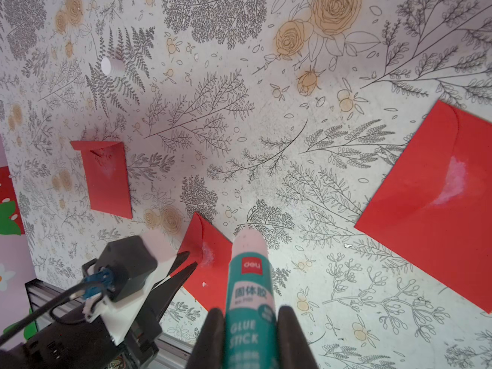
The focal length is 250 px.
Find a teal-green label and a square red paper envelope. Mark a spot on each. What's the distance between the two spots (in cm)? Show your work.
Teal-green label: at (251, 341), depth ≈ 7.5 cm
Square red paper envelope: at (481, 201), depth ≈ 18.1 cm
Gap across the image ≈ 17.0 cm
Depth gap = 18.1 − 7.5 = 10.6 cm
Distance = √(gap across the image² + depth gap²) = √(17.0² + 10.6²) = 20.0 cm
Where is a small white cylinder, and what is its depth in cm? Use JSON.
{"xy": [112, 65], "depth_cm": 32.2}
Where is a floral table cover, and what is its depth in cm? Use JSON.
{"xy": [292, 65], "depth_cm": 22.9}
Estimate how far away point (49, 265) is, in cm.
57.9
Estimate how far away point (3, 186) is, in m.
0.626
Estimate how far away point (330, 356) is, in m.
0.269
